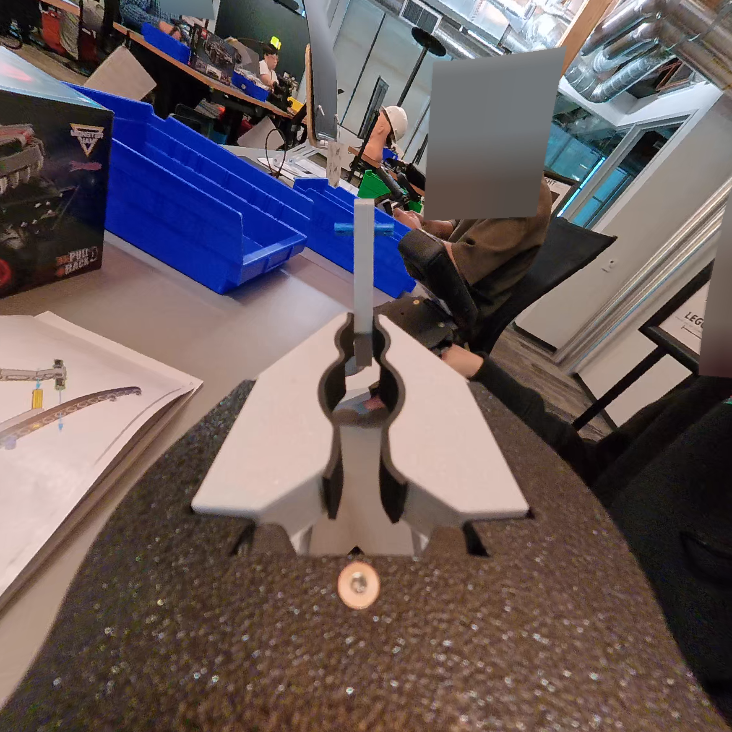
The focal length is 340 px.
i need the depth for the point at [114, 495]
roughly 19.3 cm

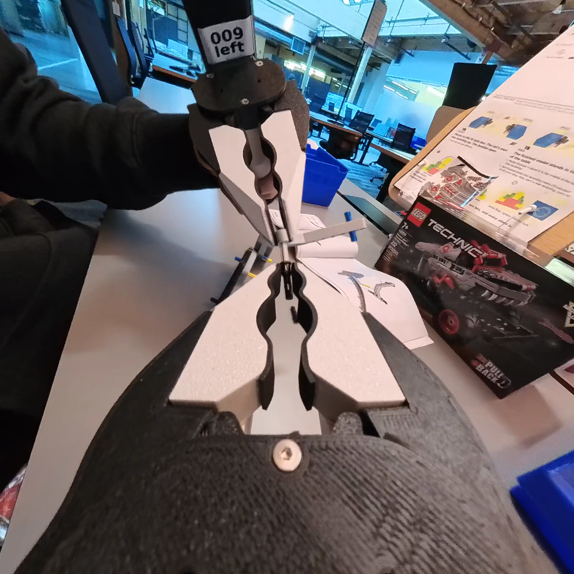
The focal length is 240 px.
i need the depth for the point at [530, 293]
roughly 26.2 cm

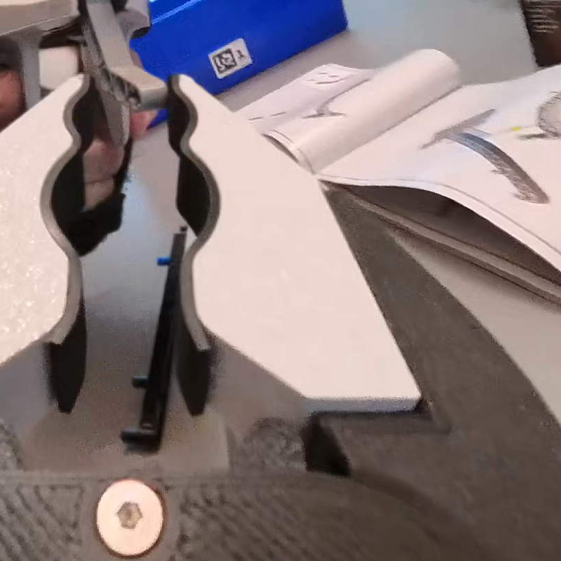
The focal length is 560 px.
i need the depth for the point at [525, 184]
roughly 25.6 cm

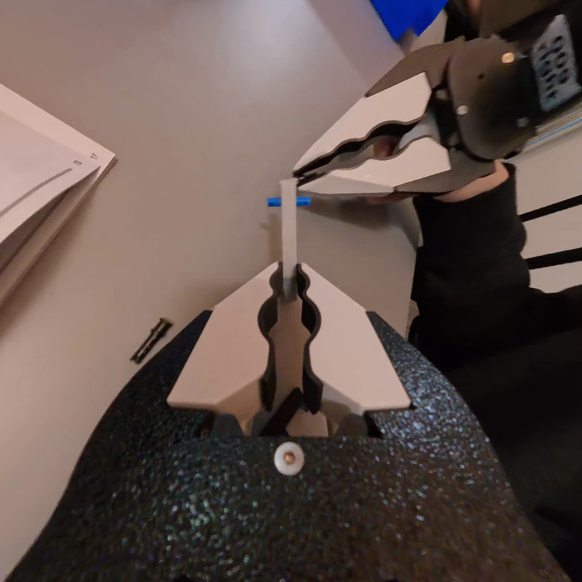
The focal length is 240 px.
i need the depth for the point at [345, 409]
roughly 6.6 cm

